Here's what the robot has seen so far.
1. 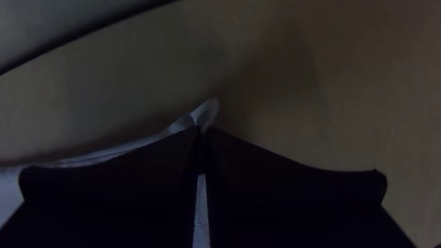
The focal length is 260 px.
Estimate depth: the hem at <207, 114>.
roughly 12.7 centimeters
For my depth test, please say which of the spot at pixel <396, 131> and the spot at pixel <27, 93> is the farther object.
the spot at pixel <27, 93>
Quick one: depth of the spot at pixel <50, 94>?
roughly 14.0 centimeters
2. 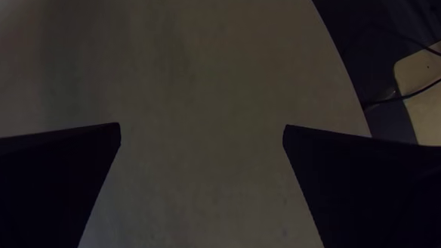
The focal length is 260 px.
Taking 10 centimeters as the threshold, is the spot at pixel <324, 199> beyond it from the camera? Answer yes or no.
no
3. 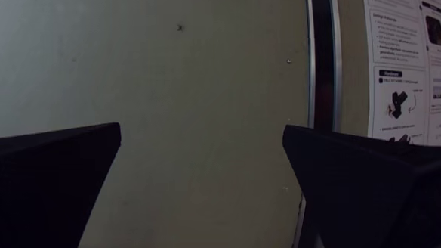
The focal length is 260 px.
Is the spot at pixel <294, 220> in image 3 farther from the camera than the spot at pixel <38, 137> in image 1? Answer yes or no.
yes
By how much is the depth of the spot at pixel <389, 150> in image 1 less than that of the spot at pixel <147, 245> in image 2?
14.6 centimeters
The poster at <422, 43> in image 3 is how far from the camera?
roughly 75.0 centimeters
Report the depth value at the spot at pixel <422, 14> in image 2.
roughly 140.0 centimeters
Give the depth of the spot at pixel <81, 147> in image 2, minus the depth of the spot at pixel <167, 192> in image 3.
-58.8 centimeters
